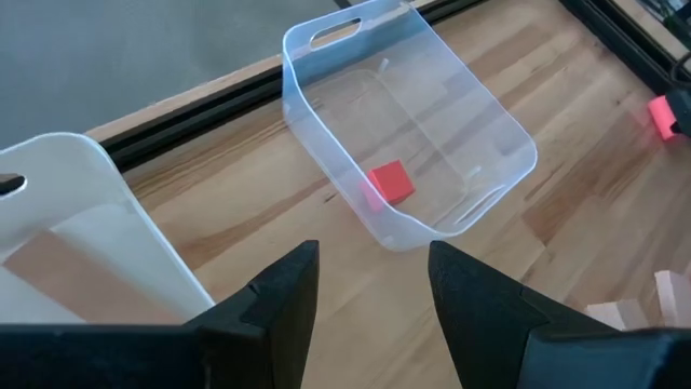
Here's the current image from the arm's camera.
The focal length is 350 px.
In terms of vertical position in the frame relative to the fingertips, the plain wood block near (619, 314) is further down.
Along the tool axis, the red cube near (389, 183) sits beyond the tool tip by 18 cm.
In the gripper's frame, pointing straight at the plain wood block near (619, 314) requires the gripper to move down.
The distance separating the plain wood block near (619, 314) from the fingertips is 32 cm.
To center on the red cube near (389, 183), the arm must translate right.
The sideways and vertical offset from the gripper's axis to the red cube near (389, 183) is 2 cm right and 3 cm down.
